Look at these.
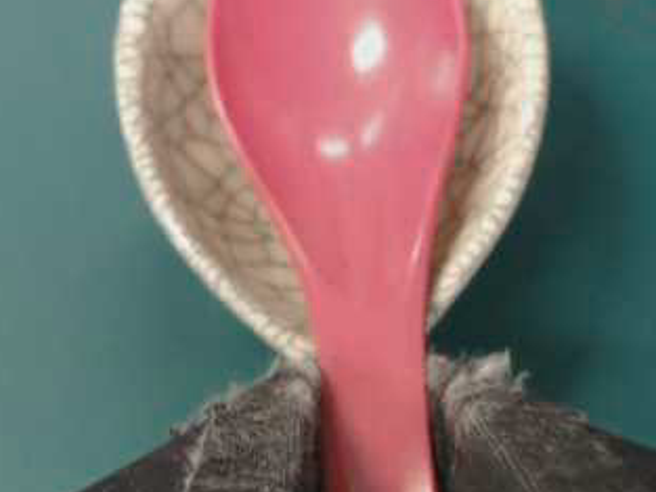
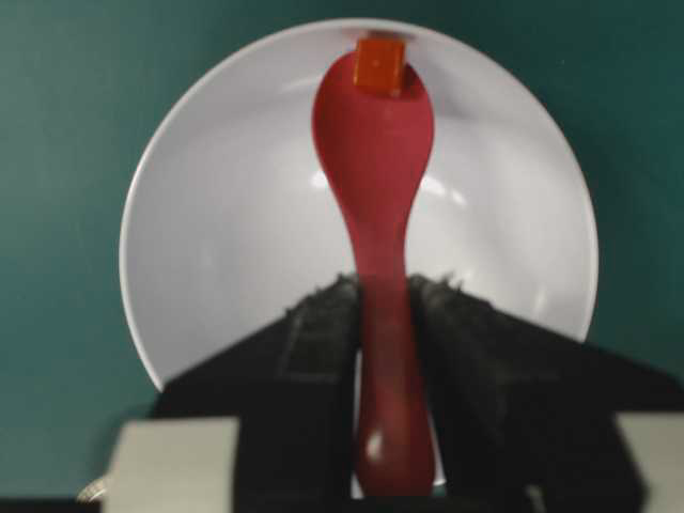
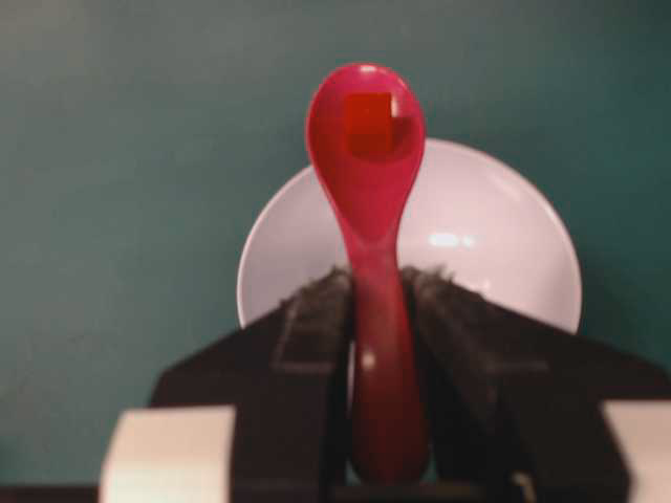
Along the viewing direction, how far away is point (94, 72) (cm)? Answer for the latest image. 46.8
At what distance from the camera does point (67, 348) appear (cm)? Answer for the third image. 37.0
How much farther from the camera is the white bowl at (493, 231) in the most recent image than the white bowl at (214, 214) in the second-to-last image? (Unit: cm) 8.8
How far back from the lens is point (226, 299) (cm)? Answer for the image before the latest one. 26.2
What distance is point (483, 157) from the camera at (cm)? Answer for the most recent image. 33.0
